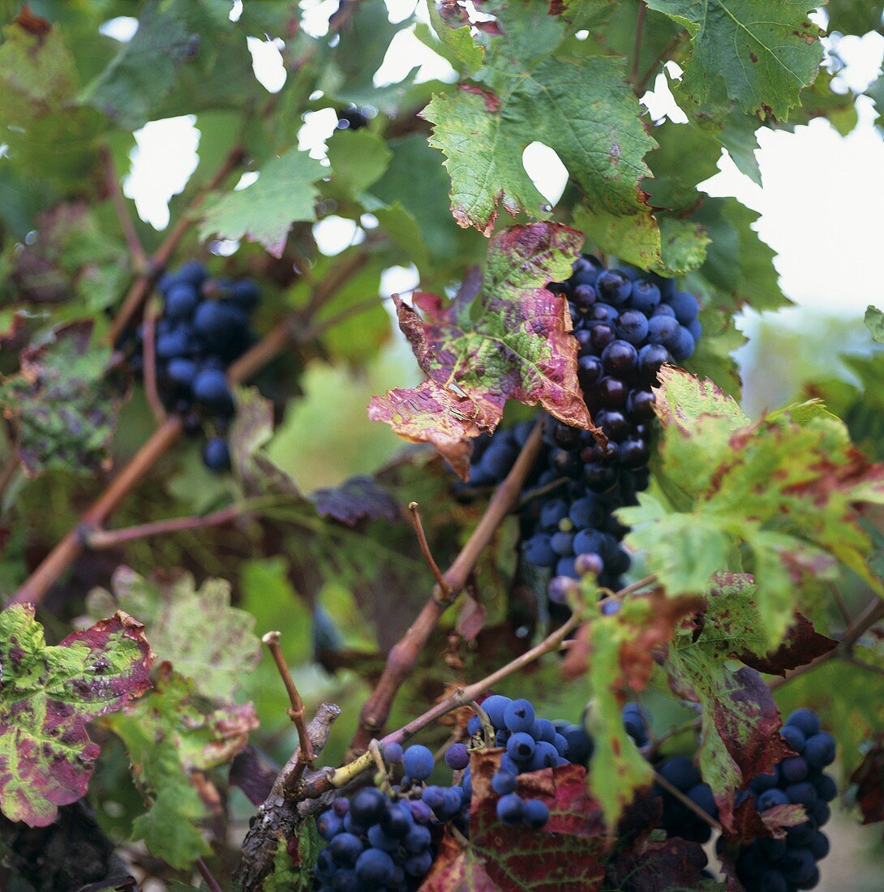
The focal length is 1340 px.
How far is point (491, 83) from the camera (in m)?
0.647
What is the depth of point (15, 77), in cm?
79.2
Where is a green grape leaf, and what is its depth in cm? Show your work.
Location: (491, 348)
Endpoints: (422, 440), (575, 232)
Apparent size = sqrt((575 - 422)**2 + (440 - 232)**2) = 258 px
True size ~ 12.0 cm
Distance = focal length * true size / apparent size = 1340 * 12.0 / 258 = 62.3 cm
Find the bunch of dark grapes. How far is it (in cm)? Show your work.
Location: (615, 406)
Endpoints: (561, 601), (639, 272)
Apparent size = sqrt((639 - 561)**2 + (601 - 272)**2) = 338 px
True size ~ 16.0 cm
Distance = focal length * true size / apparent size = 1340 * 16.0 / 338 = 63.4 cm
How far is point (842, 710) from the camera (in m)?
0.758
